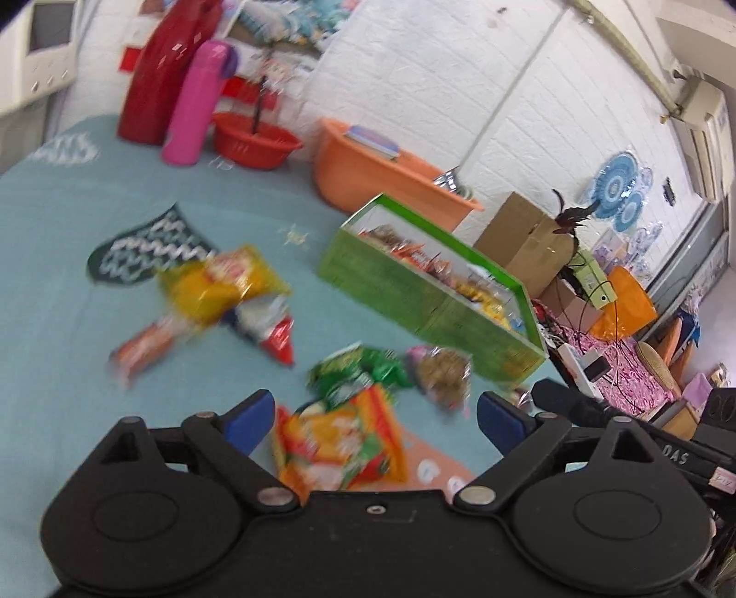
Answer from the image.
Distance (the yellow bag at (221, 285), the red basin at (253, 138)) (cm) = 34.8
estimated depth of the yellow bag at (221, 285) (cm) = 23.4
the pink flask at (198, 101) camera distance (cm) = 36.0
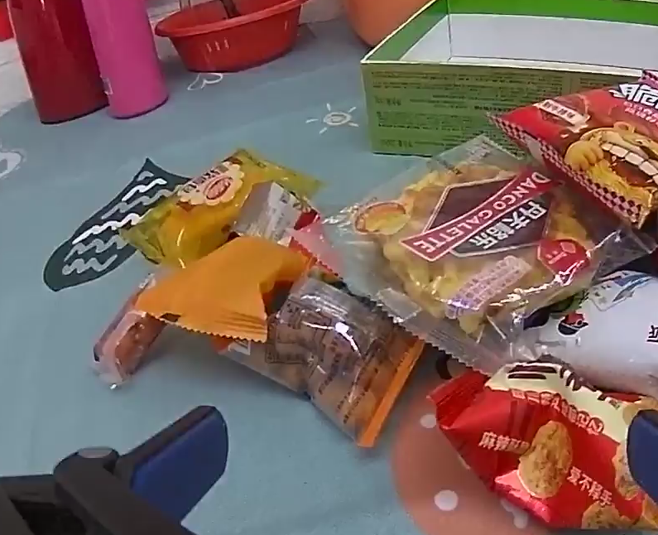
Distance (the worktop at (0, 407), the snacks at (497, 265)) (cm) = 25.8
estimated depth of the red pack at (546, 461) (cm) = 18.0
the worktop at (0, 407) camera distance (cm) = 28.8
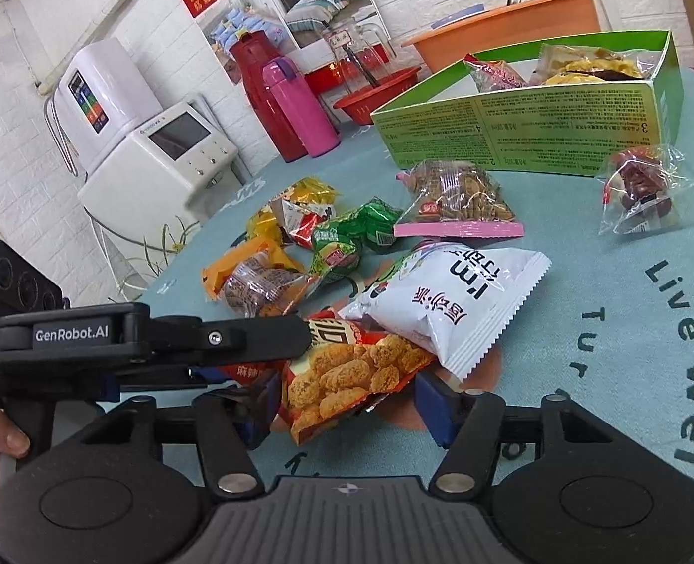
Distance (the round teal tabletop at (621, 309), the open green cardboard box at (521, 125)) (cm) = 15.5
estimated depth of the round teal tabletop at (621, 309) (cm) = 13.3
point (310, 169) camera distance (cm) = 59.9
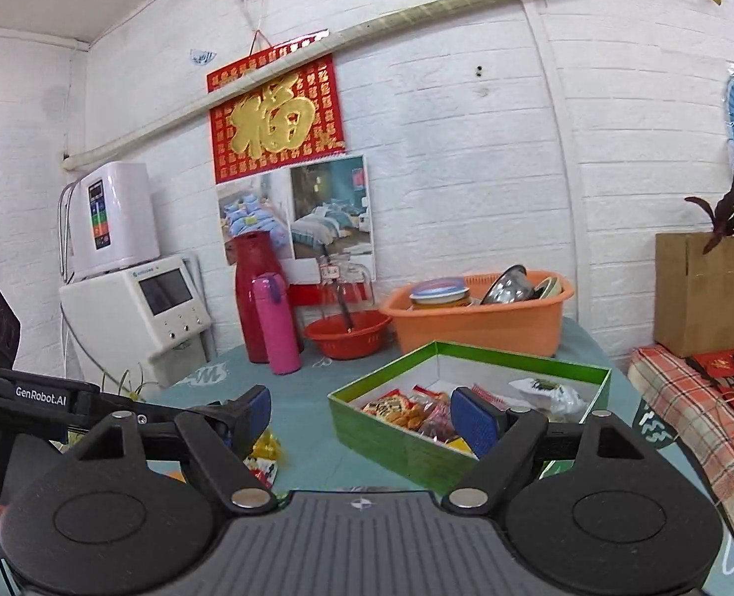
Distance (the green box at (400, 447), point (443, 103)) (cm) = 68.3
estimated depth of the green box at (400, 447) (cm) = 34.6
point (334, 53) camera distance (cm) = 72.9
